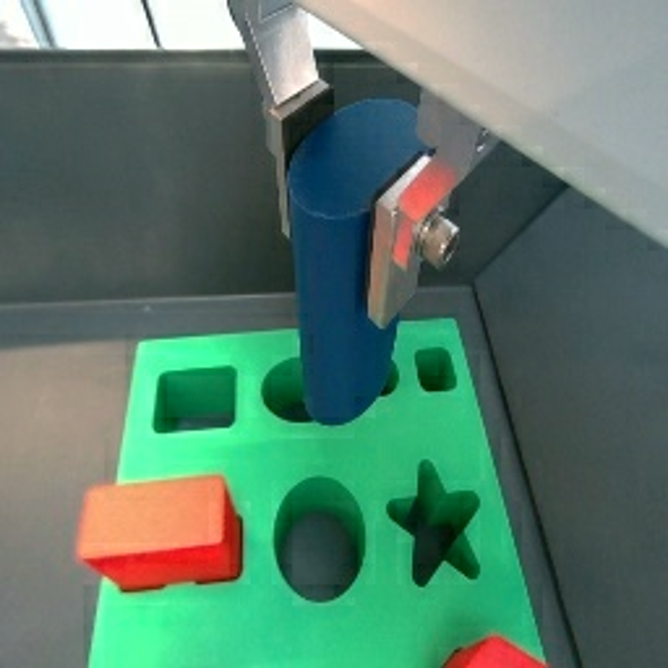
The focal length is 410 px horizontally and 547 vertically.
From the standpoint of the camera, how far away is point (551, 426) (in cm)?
29.6

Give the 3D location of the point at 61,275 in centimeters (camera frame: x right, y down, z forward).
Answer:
(-22.6, -3.7, 34.4)

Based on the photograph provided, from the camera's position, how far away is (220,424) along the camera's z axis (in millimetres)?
312

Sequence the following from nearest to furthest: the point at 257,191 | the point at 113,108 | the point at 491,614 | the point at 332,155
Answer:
the point at 332,155 < the point at 491,614 < the point at 113,108 < the point at 257,191

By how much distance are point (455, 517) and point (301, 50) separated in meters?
0.233

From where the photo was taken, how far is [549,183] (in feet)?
1.098

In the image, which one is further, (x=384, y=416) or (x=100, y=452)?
(x=100, y=452)

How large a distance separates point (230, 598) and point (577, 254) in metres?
0.305

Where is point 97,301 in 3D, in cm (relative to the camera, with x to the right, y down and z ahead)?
(-20.3, -2.2, 35.9)

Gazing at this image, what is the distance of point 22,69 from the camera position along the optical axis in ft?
0.860

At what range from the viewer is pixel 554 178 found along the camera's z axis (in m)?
0.332

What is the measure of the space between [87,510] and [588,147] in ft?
0.679

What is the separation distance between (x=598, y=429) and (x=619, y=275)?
0.277 feet

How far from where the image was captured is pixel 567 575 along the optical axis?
264 millimetres

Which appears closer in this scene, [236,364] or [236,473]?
[236,473]

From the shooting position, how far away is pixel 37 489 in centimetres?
28.6

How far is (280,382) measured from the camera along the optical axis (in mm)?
293

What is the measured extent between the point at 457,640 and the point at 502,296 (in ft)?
0.730

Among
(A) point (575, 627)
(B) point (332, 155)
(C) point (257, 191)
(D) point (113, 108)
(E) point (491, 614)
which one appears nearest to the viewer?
(B) point (332, 155)

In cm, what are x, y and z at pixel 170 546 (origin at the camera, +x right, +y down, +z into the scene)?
(-6.8, 6.9, 17.6)

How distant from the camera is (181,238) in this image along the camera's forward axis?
339mm

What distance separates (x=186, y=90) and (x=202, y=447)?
0.608ft
